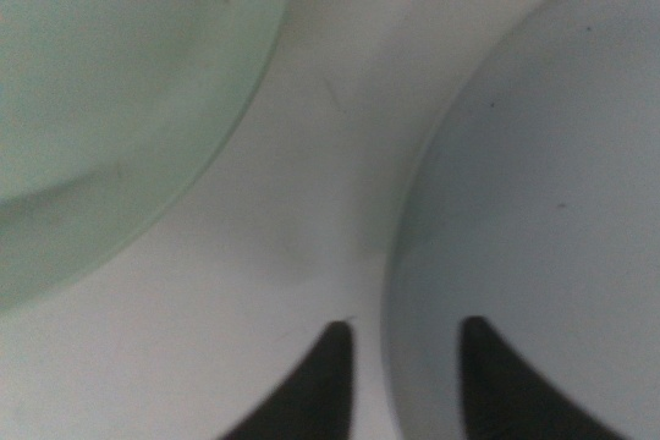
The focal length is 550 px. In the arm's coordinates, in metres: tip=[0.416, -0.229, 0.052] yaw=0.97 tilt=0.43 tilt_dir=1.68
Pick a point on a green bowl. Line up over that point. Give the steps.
Green bowl: at (110, 135)
Going straight down, the gripper lands at: (370, 316)
Gap right in the picture ≈ -0.059 m
Gap up in the picture ≈ 0.051 m
Picture right, in the arm's axes = (cos(yaw), sin(yaw)) = (cos(0.97), sin(0.97)) = (0.565, 0.825)
Picture up, in the arm's axes = (-sin(yaw), cos(yaw)) = (-0.825, 0.565)
Move = gap right × picture right + gap up × picture up = -0.059 × (0.565, 0.825) + 0.051 × (-0.825, 0.565) = (-0.075, -0.020) m
Goal = tip + move = (0.416, -0.229) + (-0.075, -0.020) = (0.341, -0.249) m
Distance to move = √((-0.075)² + (-0.020)²) = 0.078 m
Lined up to begin with (within 0.02 m)? 0.078 ≥ 0.02, so no
